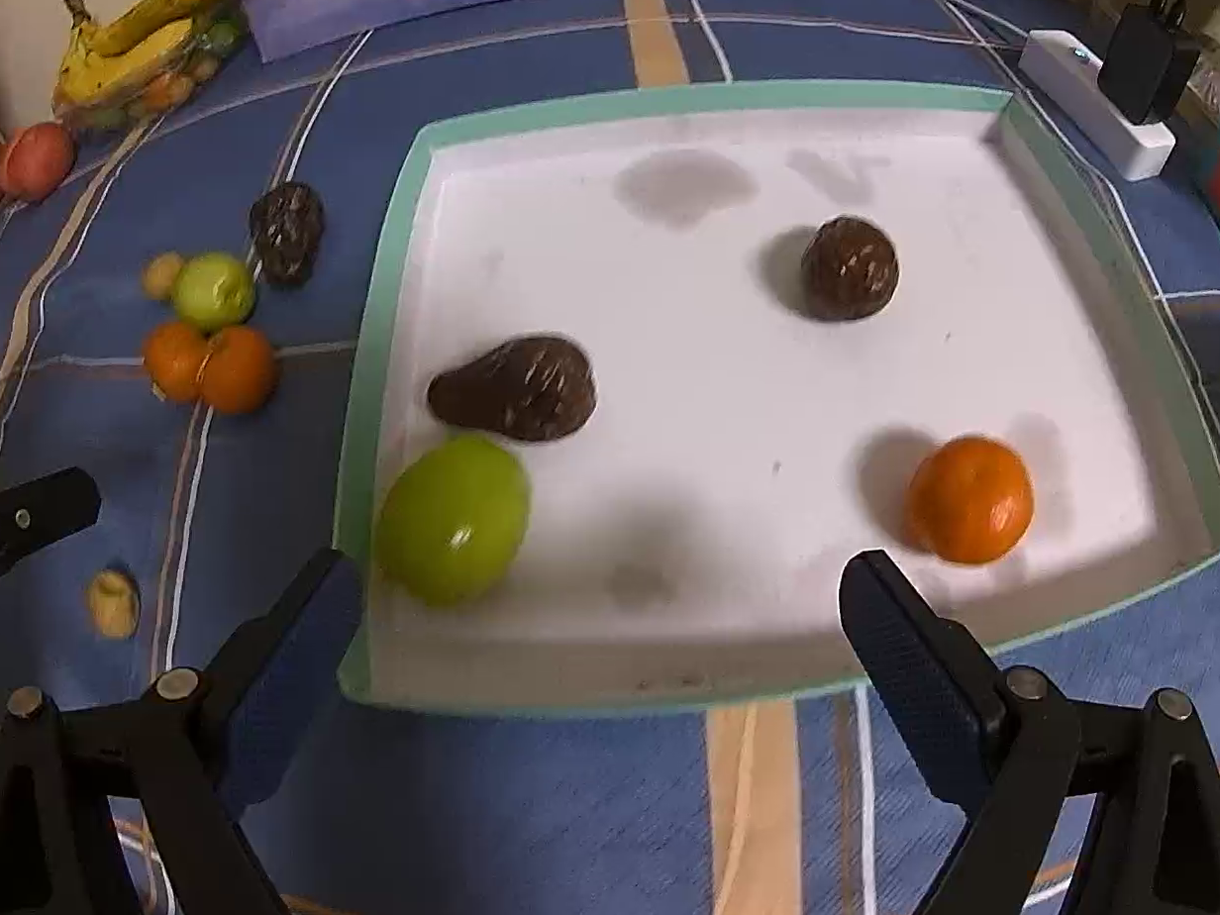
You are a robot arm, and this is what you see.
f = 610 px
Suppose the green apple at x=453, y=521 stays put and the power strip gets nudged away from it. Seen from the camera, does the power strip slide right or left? right
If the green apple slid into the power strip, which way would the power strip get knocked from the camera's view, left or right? right
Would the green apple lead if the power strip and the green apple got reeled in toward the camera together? yes
